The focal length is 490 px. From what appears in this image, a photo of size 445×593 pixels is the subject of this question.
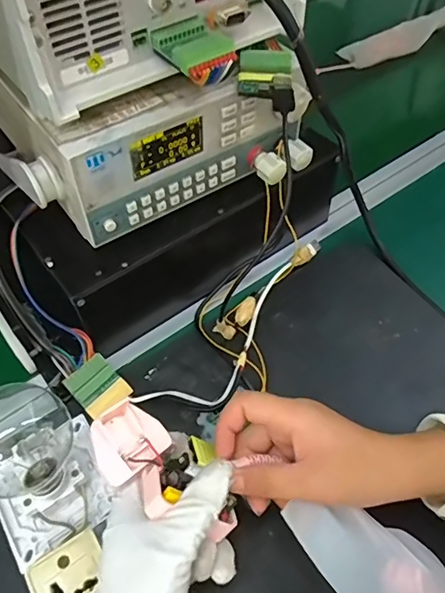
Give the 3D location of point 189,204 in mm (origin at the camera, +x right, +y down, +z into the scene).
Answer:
(-29, -81, 427)

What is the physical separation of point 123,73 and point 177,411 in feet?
0.890

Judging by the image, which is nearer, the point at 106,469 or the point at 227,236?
the point at 106,469

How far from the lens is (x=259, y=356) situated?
0.446 metres

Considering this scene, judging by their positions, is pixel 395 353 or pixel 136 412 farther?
pixel 395 353

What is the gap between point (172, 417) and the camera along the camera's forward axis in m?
0.421

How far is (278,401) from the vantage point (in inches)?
12.80

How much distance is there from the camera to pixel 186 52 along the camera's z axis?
322 mm

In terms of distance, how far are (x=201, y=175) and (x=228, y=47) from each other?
0.105m

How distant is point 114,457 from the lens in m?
0.302

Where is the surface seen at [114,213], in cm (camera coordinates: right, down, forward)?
(-8.3, -6.5, 37.6)

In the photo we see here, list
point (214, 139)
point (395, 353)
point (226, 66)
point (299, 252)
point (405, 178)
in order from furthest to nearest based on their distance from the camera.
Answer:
point (405, 178), point (299, 252), point (395, 353), point (214, 139), point (226, 66)

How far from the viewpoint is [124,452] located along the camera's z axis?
31.3cm

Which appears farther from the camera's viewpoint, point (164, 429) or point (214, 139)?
point (214, 139)

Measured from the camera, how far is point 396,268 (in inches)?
20.19

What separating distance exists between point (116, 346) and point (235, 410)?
18.0cm

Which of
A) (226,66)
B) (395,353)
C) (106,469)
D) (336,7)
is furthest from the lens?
(336,7)

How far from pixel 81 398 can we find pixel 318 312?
23.7 centimetres

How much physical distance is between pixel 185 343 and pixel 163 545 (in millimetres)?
218

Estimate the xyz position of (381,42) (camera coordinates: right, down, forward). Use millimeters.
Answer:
(272, -435, 838)

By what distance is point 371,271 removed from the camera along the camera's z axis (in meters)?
0.513

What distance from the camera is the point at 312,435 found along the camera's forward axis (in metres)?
0.312

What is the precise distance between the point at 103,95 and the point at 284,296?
0.254 m
